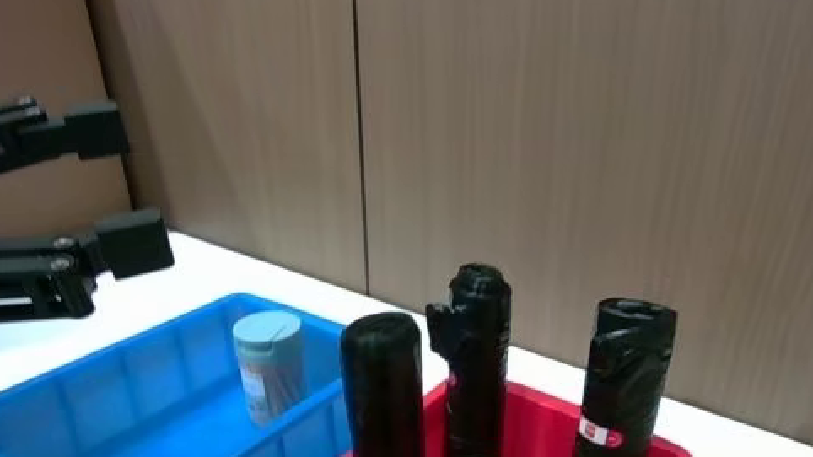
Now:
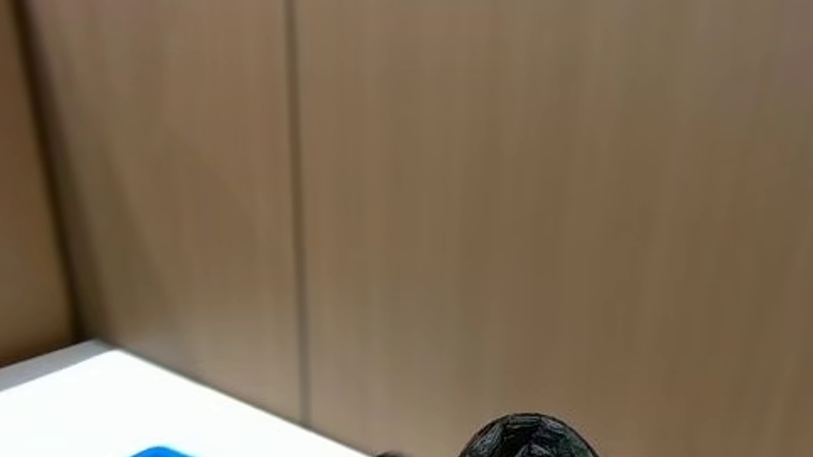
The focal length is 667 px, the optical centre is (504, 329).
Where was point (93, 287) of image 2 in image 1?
[152, 170]
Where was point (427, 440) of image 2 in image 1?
hidden
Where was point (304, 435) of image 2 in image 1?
[367, 300]
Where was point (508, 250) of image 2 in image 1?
[575, 89]
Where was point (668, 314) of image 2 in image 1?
[739, 142]
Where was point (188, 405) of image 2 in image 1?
[252, 277]
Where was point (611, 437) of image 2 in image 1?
[677, 276]
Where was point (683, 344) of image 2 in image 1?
[754, 172]
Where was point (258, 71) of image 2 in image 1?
out of view
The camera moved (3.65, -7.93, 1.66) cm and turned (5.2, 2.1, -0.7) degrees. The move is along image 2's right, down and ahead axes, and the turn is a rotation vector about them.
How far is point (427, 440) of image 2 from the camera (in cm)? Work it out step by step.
Same point in image 1: hidden, so can't triangulate
Depth by eye ≈ 63.6 cm
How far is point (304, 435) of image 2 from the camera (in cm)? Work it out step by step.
Same point in image 1: (367, 300)
Lens distortion: small
With the camera's turn undone = (367, 300) rotated by (-5.2, -2.1, 0.7) degrees = (341, 359)
Shift in y = 359 - 435 = -76 px
Pixels from centre = 359 - 329 = 30 px
Depth = (focal length · move down - pixels from centre · move ahead) / shift = (667 · (-7.93) - 30 · 1.66) / (-76) = (-5289.31 - 49.8) / (-76) = -5339.11 / (-76) = 70.3 cm
